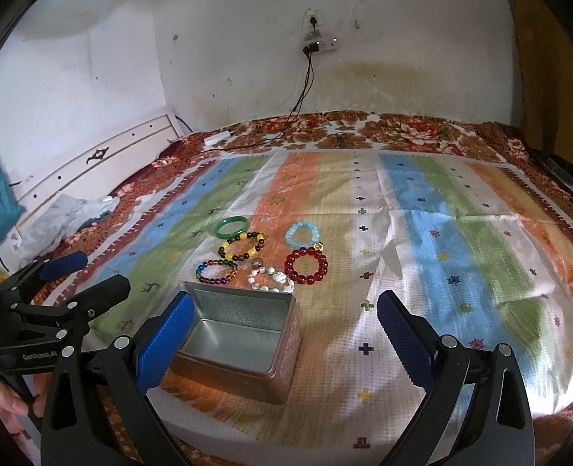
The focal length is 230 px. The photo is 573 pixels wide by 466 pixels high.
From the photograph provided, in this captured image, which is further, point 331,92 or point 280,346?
point 331,92

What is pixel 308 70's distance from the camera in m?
0.911

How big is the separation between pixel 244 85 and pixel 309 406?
130.7 centimetres

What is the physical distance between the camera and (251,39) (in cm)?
85.4

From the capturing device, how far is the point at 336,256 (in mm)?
354

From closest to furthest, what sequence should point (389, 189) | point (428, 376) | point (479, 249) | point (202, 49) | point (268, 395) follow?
point (428, 376) < point (268, 395) < point (479, 249) < point (389, 189) < point (202, 49)

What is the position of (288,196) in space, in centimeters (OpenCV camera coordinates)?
(0.5, -8.7, 53.7)

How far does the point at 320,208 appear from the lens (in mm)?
471

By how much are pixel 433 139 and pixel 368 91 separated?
0.393 meters

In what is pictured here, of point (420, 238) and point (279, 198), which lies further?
point (279, 198)

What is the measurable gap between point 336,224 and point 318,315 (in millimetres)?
198

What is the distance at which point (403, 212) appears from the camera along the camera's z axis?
40.7 cm

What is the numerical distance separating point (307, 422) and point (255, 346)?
0.365 ft

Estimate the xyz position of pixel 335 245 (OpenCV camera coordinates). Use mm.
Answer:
(81, 20, 372)

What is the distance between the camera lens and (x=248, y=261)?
1.216ft

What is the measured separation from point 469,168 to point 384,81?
1.965ft

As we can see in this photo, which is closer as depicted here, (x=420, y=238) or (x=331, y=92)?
(x=420, y=238)

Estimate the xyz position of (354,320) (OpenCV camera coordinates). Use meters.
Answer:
(0.078, 0.100, 0.241)

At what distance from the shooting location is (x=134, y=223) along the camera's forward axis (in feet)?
1.789

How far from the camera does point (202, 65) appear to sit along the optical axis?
988 millimetres

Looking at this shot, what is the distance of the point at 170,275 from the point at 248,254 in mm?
142

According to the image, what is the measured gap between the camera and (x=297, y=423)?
0.495ft

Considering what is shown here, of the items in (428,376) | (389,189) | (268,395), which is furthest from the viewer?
(389,189)
